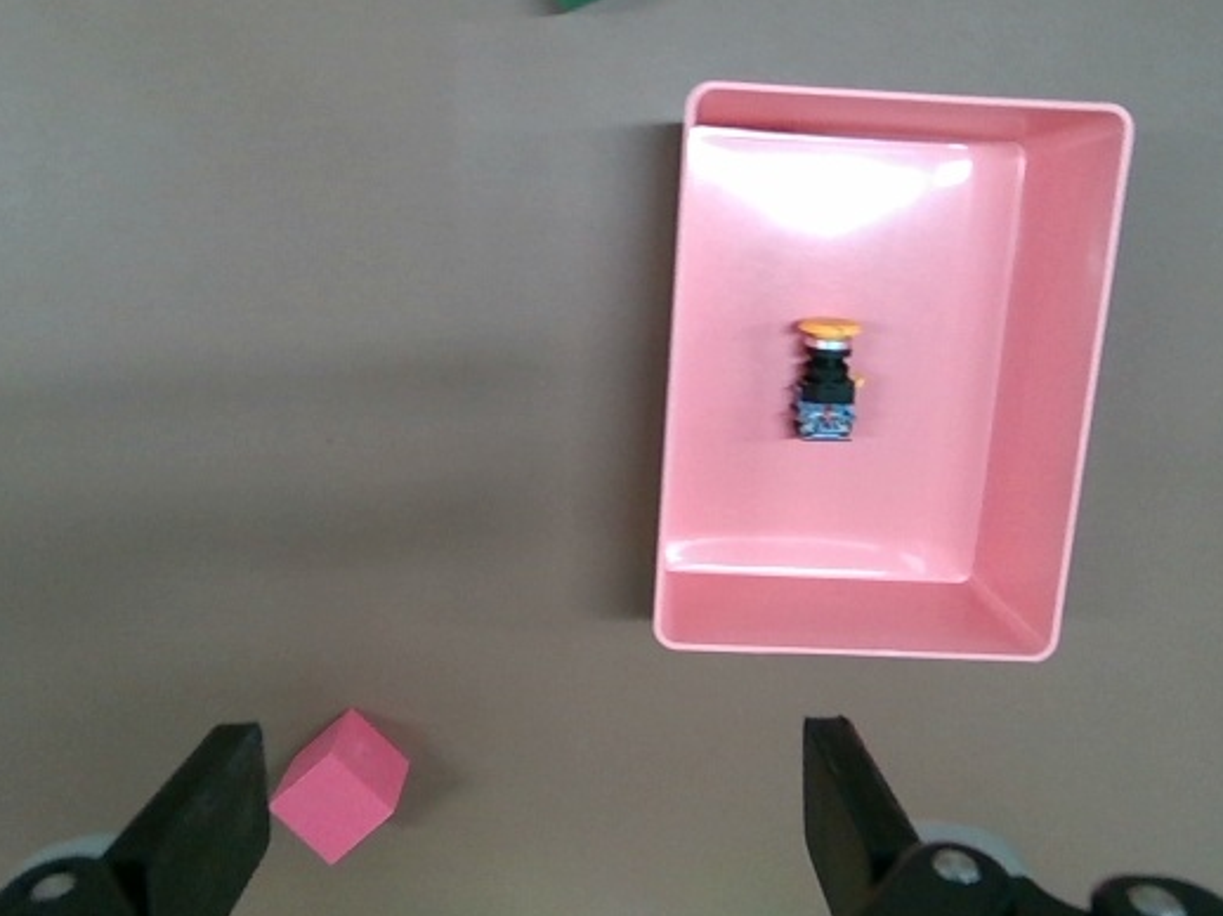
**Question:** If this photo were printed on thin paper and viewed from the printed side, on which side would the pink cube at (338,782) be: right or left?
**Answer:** Left

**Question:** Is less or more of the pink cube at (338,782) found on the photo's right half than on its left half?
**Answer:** Less

